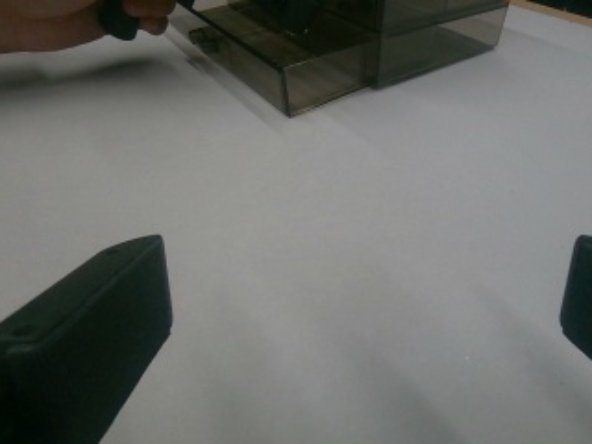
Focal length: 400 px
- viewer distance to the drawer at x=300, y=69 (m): 0.239
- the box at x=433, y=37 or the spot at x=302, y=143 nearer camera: spot at x=302, y=143
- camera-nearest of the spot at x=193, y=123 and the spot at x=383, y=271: spot at x=383, y=271
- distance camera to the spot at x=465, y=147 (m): 0.223
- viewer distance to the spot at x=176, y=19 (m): 0.366
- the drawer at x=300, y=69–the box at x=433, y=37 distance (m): 0.110
